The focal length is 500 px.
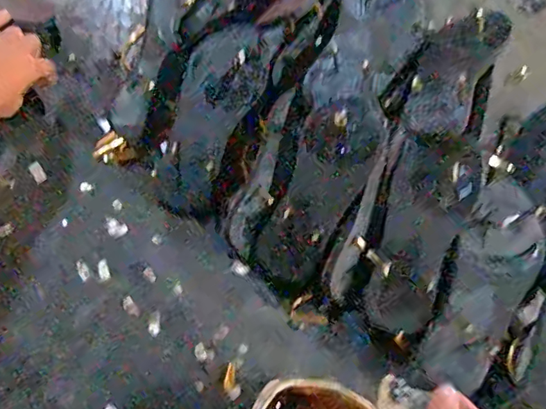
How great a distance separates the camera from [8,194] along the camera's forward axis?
0.552 metres

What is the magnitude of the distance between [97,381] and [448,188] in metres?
0.434

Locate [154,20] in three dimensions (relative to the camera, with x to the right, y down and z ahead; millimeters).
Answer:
(-145, -224, 599)

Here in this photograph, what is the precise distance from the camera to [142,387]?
0.520m

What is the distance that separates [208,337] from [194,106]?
274 millimetres

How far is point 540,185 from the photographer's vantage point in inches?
23.87

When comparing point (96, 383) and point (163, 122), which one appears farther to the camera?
point (163, 122)

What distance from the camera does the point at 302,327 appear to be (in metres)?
0.563

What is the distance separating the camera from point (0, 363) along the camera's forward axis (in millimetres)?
484

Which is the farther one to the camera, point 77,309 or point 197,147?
point 197,147

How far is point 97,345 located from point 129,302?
55 millimetres

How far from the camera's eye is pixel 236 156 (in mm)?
597

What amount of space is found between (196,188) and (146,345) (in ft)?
0.618

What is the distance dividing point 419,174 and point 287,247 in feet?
0.557

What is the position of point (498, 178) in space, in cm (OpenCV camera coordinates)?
(25.5, -3.0, 60.0)

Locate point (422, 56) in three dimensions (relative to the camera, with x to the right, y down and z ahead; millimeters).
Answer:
(179, -180, 626)

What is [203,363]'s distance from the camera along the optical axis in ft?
1.764

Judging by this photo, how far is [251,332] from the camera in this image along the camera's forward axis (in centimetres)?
55.1

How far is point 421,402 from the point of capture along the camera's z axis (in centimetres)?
42.0

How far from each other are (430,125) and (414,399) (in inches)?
12.23

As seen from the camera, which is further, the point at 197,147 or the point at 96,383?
the point at 197,147
